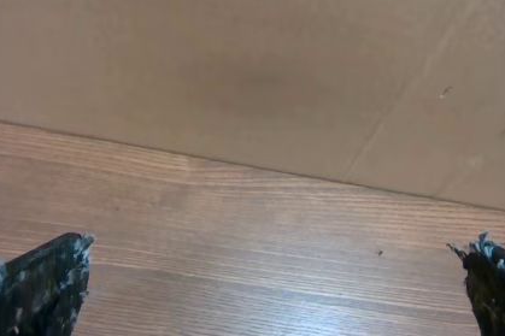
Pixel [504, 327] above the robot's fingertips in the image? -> Nope
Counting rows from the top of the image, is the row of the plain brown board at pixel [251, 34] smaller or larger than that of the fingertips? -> Smaller
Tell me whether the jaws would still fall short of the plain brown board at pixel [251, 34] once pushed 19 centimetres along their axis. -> Yep
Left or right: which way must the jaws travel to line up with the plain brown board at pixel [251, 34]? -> Left
